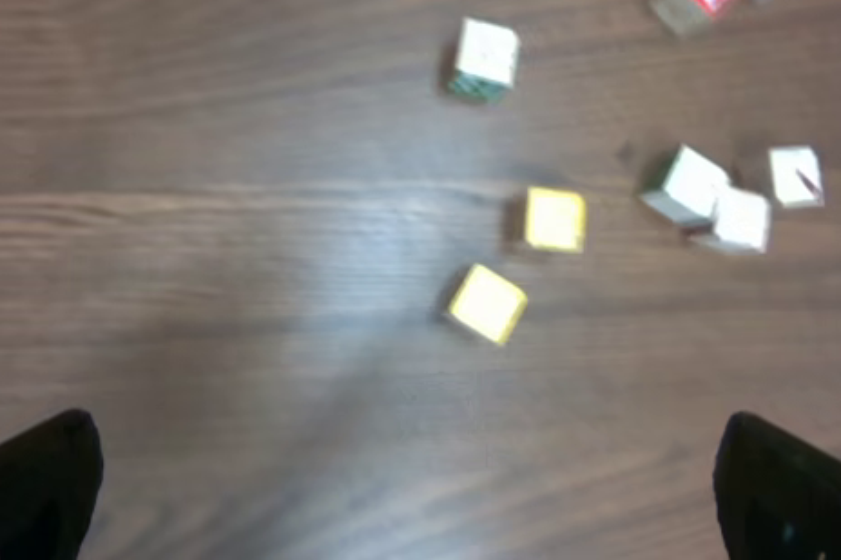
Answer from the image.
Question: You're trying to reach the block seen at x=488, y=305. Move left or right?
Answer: right

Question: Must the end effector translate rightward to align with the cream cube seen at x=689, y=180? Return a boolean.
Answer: true

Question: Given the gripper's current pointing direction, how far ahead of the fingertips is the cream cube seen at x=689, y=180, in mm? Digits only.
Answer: 238

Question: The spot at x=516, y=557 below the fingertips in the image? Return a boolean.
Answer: true

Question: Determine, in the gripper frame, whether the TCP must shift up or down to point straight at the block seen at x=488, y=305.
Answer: down

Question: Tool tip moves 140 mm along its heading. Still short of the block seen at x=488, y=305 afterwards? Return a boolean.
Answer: true

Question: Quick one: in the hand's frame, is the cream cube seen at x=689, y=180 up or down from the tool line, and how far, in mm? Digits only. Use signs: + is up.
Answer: -45

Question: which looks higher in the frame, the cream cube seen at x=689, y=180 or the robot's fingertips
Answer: the cream cube seen at x=689, y=180

